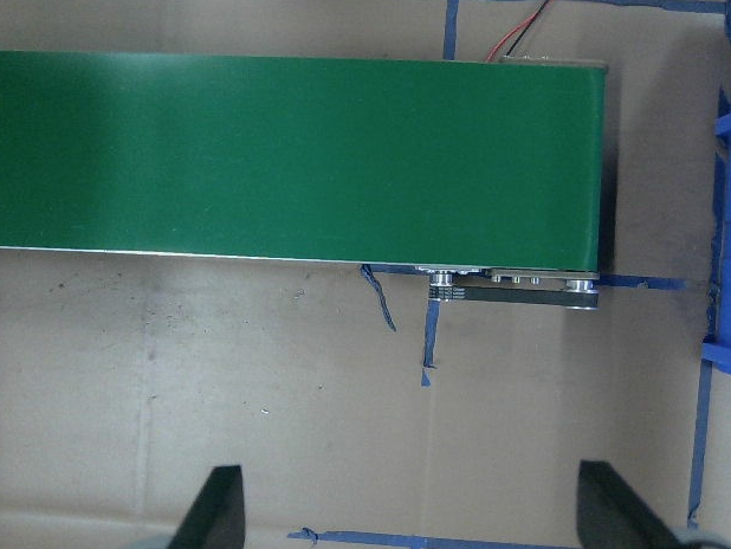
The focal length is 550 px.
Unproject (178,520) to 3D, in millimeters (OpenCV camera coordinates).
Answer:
(-166, 217, 484)

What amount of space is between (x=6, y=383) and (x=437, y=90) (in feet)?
1.467

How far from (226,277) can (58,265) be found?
150 mm

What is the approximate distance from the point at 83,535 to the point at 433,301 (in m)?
0.374

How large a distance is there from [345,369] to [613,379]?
0.230 meters

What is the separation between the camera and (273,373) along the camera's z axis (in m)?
0.481

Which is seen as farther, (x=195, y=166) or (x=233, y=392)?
(x=233, y=392)

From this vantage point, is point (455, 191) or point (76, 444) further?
point (76, 444)

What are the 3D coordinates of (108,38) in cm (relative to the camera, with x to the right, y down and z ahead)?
(-22.6, -20.8, 48.4)

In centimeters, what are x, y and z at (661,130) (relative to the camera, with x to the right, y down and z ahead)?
(25.3, -12.3, 47.0)

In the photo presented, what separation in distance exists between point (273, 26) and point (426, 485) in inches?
16.58

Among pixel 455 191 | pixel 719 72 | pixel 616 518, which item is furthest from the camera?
pixel 719 72

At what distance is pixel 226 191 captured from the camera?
413 mm

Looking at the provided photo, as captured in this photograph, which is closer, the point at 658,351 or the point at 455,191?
the point at 455,191

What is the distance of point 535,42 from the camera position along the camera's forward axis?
47.3 centimetres

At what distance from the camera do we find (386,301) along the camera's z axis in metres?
0.478

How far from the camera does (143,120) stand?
41.6 cm

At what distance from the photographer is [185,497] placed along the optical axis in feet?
1.587

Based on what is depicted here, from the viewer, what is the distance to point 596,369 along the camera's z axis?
0.472 m

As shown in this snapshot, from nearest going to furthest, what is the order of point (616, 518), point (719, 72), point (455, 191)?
point (616, 518)
point (455, 191)
point (719, 72)

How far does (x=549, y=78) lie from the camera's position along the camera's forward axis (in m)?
0.405

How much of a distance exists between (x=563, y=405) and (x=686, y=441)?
11.0 centimetres

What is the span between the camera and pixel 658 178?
1.541 ft
